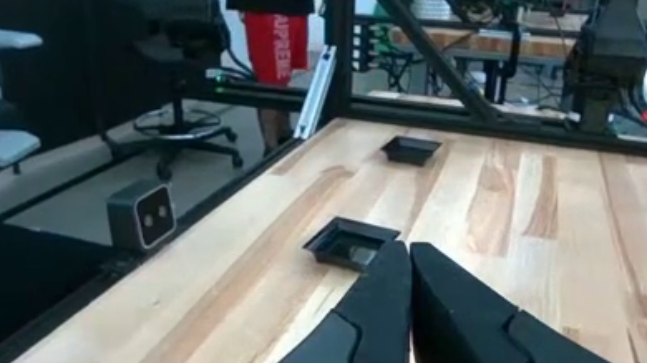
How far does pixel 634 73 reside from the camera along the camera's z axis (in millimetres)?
647

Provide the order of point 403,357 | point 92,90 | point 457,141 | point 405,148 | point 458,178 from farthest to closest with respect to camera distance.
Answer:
point 92,90
point 457,141
point 405,148
point 458,178
point 403,357

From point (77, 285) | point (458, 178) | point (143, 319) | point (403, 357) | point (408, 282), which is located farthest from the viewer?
point (458, 178)

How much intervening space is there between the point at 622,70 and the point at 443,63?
0.235m

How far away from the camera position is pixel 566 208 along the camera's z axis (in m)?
0.538

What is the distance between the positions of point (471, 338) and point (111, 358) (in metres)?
0.319

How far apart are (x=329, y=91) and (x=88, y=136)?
3044mm

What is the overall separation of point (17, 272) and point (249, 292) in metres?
0.259

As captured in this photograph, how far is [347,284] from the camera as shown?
410mm

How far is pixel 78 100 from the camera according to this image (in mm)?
3355

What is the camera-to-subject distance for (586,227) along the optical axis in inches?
19.59

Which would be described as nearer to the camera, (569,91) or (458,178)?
(458,178)

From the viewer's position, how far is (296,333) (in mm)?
356

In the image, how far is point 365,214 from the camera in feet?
1.722

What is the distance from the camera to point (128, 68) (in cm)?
354.5

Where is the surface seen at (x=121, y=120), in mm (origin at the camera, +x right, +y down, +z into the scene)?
(-1297, -399, 3619)

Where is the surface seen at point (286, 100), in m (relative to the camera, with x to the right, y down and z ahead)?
(-0.059, -0.134, 0.896)

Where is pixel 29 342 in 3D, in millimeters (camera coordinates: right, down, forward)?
(-181, 100, 348)

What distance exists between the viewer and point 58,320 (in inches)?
14.54

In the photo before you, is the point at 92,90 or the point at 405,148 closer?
the point at 405,148

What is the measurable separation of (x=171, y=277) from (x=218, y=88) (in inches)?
23.25

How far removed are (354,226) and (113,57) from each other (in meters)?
3.343

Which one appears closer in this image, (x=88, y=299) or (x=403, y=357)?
(x=403, y=357)
